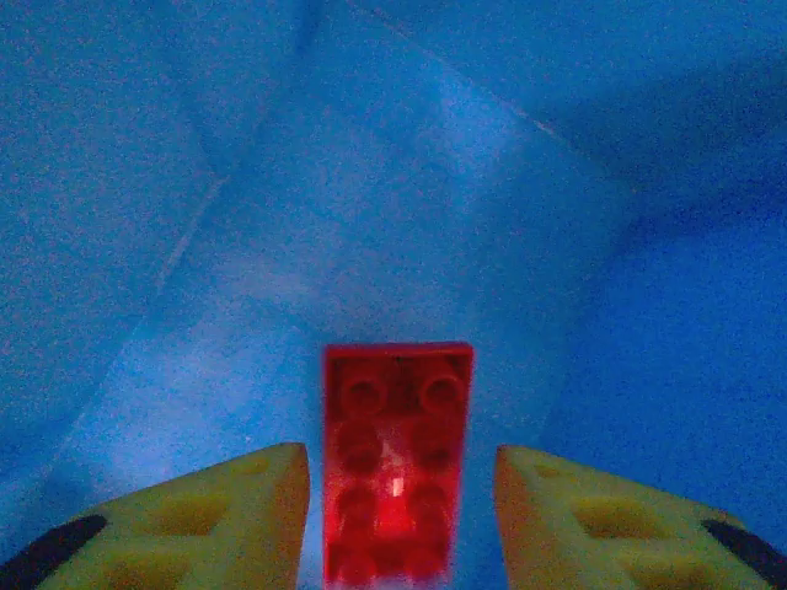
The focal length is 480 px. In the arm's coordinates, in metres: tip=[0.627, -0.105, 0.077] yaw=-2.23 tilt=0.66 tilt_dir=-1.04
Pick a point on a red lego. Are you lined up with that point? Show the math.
Red lego: pixel (395, 396)
Going straight down, the gripper lands at: (381, 454)
Offset right in the picture ≈ 0.002 m
Offset up in the picture ≈ 0.013 m
Picture right, in the arm's axes = (cos(yaw), sin(yaw)) = (cos(-2.23), sin(-2.23)) = (-0.612, -0.790)
Picture up, in the arm's axes = (-sin(yaw), cos(yaw)) = (0.790, -0.612)
Move = offset right × picture right + offset up × picture up = 0.002 × (-0.612, -0.790) + 0.013 × (0.790, -0.612) = (0.009, -0.010) m
New position = tip + move = (0.627, -0.105) + (0.009, -0.010) = (0.636, -0.115) m
Distance to move = √(0.009² + (-0.010)²) = 0.013 m
Lined up (within 0.02 m)? 0.013 < 0.02, so yes
